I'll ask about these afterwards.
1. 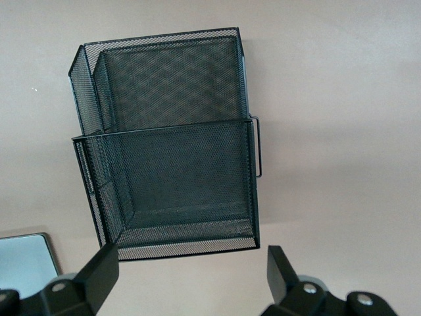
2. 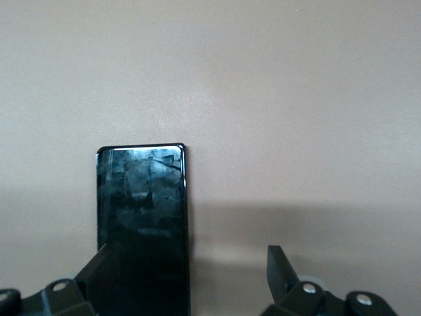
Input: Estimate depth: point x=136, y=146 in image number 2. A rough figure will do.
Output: ~8 inches
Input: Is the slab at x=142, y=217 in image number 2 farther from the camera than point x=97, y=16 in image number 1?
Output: nope
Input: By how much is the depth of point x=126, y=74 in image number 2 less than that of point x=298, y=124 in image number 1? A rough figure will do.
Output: 11 inches
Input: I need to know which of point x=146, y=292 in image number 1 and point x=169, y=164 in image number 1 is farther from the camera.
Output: point x=146, y=292 in image number 1
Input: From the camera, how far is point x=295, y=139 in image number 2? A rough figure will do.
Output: ~8 inches
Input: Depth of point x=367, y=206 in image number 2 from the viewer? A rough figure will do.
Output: ~8 inches
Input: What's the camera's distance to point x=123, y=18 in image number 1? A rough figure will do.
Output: ~17 inches
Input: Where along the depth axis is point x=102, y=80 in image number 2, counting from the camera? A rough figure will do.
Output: ~9 inches
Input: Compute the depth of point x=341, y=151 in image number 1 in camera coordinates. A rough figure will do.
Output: ~20 inches
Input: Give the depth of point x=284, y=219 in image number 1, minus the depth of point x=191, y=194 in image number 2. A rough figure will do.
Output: 13 inches
